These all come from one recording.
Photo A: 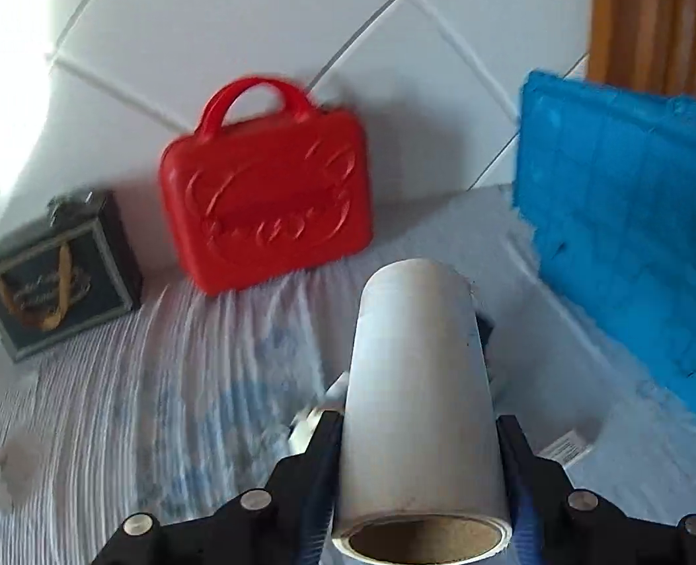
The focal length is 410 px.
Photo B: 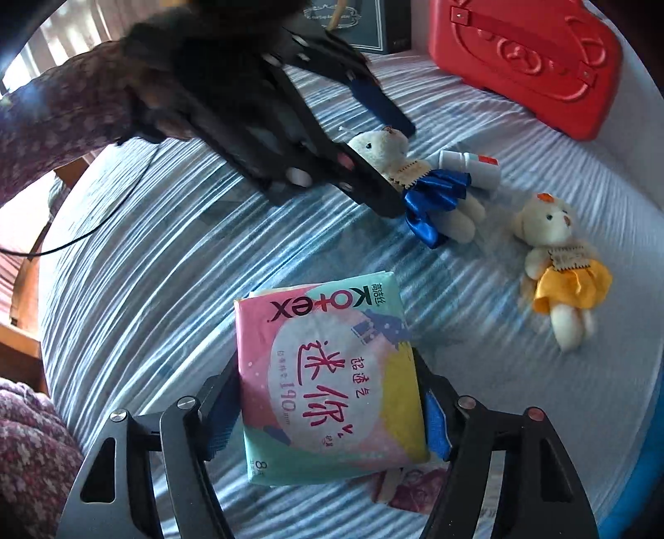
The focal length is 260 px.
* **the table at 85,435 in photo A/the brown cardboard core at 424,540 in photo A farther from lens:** the table
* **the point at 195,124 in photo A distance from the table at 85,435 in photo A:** 0.471 m
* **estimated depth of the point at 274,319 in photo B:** 0.098 m
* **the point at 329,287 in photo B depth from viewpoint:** 0.102 m
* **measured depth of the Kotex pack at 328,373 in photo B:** 0.088 m
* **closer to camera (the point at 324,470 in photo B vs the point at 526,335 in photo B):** the point at 324,470 in photo B
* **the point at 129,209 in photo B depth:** 0.233 m
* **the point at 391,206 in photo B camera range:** 0.129 m
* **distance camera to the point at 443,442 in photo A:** 0.085 m
